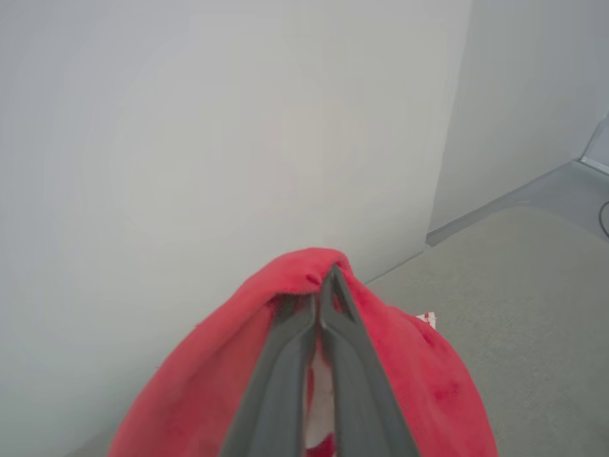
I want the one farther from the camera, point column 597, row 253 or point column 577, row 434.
Point column 597, row 253.
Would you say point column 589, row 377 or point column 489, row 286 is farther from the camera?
Point column 489, row 286.
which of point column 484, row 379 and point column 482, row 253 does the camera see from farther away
Point column 482, row 253.
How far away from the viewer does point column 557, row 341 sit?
0.464 meters.
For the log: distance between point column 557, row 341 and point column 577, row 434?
0.132 meters.
